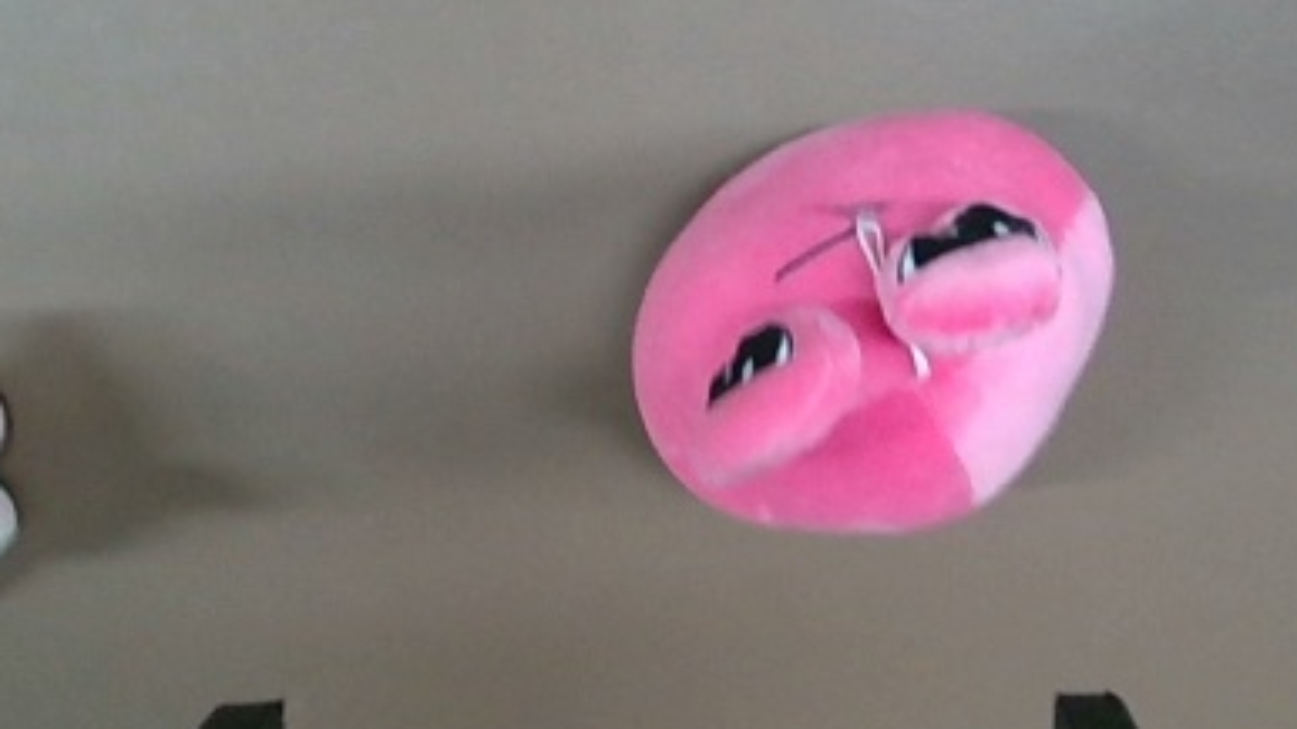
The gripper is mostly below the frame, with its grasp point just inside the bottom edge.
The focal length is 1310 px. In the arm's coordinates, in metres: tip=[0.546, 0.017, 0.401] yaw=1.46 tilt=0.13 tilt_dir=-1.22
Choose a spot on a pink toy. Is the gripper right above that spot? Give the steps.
Pink toy: at (868, 324)
Going straight down, the gripper lands at: (808, 303)
Error right in the picture ≈ 0.018 m
Error up in the picture ≈ -0.009 m
Picture right, in the arm's axes = (cos(yaw), sin(yaw)) = (cos(1.46), sin(1.46)) = (0.111, 0.994)
Picture up, in the arm's axes = (-sin(yaw), cos(yaw)) = (-0.994, 0.111)
Move = error right * picture right + error up * picture up = 0.018 * (0.111, 0.994) + (-0.009) * (-0.994, 0.111) = (0.011, 0.017) m
Goal = tip + move = (0.546, 0.017) + (0.011, 0.017) = (0.557, 0.034) m
Distance to move = sqrt(0.011^2 + 0.017^2) = 0.02025 m
Lined up (within 0.02 m)? 0.02025 >= 0.02, so no
